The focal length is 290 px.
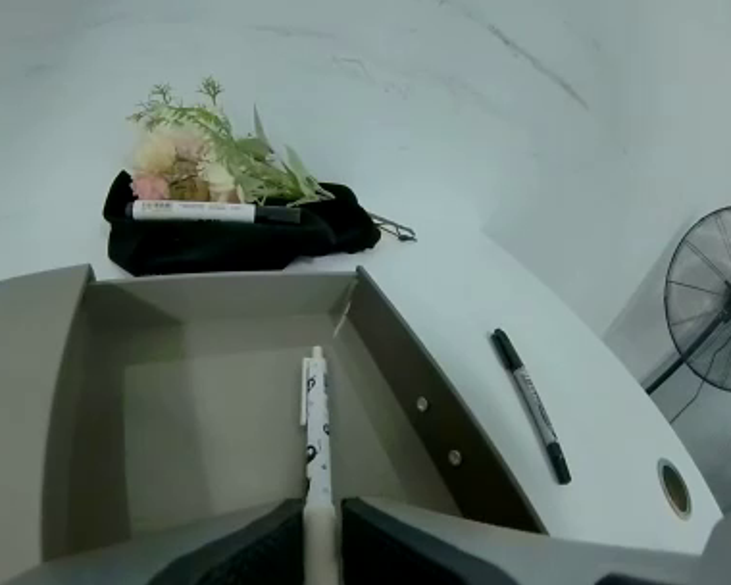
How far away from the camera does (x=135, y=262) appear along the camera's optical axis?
0.187m

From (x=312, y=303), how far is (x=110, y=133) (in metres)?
0.314

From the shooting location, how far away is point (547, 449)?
7.06 inches

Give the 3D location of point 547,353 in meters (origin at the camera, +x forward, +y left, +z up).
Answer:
(0.289, -0.196, -0.057)

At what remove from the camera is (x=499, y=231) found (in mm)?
596

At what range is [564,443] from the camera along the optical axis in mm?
192

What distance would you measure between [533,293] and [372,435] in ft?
1.198

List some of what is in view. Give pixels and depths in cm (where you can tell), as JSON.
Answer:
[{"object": "black cloth", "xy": [233, 241], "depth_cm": 21.3}, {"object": "black marker", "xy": [533, 408], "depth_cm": 20.4}, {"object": "tan cardboard box", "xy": [191, 416], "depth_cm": 11.9}, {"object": "small round tin", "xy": [676, 487]}, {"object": "white pen", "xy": [314, 445]}]

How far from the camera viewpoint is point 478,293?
0.341 m

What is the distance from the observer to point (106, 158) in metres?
0.255

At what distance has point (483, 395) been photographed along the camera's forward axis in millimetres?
207

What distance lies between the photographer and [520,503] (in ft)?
0.311

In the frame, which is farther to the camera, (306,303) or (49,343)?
(306,303)

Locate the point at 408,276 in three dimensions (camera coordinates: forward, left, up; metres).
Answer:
(0.318, -0.046, 0.018)

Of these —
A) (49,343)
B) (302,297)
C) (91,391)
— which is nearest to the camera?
(49,343)

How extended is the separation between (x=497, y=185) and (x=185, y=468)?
59.9 centimetres

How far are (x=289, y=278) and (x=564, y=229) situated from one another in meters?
0.750

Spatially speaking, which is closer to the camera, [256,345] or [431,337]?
[256,345]
